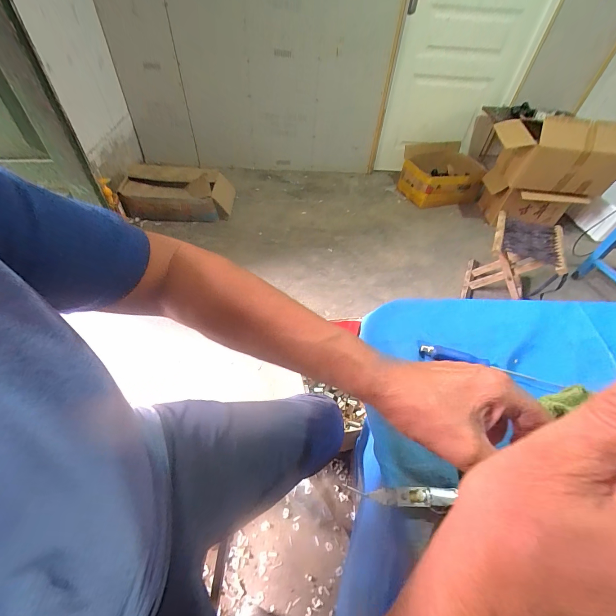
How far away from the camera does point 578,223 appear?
181.6 cm

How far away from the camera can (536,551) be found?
10.9cm

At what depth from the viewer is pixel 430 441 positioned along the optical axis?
19.7 cm

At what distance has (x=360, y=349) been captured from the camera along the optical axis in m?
0.23

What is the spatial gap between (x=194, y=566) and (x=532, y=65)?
2870 millimetres

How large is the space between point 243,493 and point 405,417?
1.146 ft

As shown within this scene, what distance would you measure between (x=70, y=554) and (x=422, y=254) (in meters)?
1.67

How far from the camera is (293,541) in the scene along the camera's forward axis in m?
0.80

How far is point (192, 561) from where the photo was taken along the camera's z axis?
377 mm

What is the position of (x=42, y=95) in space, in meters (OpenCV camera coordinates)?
(-0.668, -0.534, 0.763)

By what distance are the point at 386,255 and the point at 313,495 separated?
113.8 centimetres

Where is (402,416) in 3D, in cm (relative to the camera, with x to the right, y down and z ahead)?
(6.4, 7.4, 20.6)

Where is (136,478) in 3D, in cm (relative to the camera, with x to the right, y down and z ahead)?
(-18.4, 18.2, 32.3)

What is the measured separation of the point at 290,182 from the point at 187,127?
72.6cm

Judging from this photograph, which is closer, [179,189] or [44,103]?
[44,103]

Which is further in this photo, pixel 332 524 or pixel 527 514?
pixel 332 524

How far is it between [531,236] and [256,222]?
1.33 meters

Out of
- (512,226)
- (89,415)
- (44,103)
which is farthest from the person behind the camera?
(512,226)

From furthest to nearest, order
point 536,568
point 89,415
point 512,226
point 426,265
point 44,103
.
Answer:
point 426,265
point 512,226
point 44,103
point 89,415
point 536,568

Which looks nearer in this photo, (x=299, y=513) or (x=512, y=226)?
(x=299, y=513)

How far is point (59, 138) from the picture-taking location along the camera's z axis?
834mm

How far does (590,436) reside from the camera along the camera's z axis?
115 mm

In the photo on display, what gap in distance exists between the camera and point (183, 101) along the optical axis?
1.84 meters
